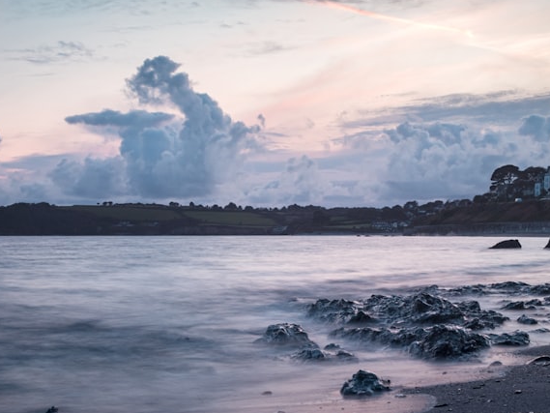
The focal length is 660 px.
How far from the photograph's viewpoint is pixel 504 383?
7835 millimetres

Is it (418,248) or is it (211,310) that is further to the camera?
(418,248)

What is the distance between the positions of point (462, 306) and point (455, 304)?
0.27 metres

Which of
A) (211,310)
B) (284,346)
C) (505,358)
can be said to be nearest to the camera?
(505,358)

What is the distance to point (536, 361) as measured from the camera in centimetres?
919

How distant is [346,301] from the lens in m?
17.0

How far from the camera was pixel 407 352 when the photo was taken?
11053mm

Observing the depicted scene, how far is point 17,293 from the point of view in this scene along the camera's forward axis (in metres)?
23.2

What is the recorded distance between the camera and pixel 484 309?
16.1m

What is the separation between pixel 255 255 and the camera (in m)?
53.9

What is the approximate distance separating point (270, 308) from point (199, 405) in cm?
1169

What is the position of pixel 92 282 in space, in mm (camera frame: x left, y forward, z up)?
(7833, 28234, -3289)

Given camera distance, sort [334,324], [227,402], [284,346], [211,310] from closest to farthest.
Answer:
[227,402] < [284,346] < [334,324] < [211,310]

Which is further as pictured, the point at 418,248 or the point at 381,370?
the point at 418,248

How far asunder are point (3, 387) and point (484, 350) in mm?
7425

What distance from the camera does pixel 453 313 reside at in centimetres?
1395

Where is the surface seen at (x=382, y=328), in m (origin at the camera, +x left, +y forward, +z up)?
(-2.18, 13.43, -2.48)

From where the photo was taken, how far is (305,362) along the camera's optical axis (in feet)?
35.0

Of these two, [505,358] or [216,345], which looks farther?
[216,345]

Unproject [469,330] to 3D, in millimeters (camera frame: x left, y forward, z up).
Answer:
(-3504, 11922, -2238)

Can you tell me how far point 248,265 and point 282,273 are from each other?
691 centimetres

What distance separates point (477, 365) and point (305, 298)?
41.8 feet

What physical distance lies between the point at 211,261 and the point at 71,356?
3341 centimetres
